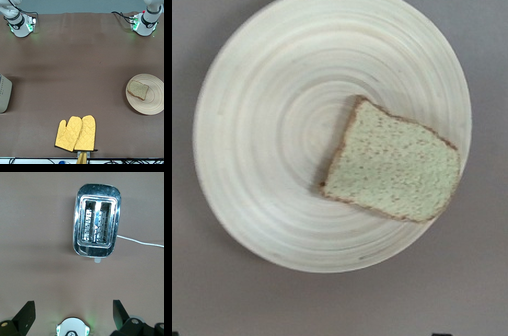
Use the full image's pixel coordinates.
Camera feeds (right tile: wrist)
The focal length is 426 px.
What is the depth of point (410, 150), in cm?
46.9
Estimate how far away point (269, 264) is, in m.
0.508
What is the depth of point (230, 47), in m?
0.381
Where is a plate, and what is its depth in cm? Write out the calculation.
Position in the image: (274, 140)
Edge pixels: (252, 251), (409, 5)
Apparent span = √((409 - 252)² + (251 - 5)²) = 292 px
Actual span ≈ 29.7 cm
Distance from the camera = focal length · actual span / apparent span = 426 · 29.7 / 292 = 43.3 cm
